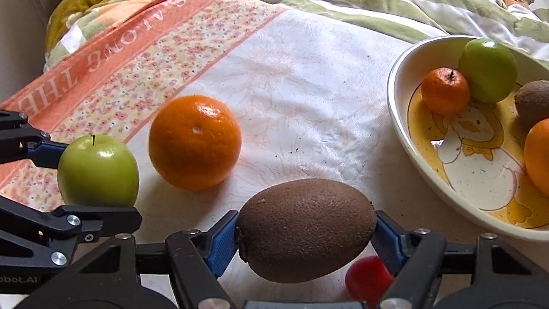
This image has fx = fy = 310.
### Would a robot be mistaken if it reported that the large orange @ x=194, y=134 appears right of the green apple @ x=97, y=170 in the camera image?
no

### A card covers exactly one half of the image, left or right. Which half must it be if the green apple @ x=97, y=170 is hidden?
left

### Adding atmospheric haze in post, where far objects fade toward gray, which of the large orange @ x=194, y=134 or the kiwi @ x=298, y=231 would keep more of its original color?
the kiwi

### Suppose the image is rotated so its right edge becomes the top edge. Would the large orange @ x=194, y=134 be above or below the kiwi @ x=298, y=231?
below

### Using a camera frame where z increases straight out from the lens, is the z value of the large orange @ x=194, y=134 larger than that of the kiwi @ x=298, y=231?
yes

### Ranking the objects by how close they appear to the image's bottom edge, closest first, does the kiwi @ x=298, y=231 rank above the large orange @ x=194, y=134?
yes

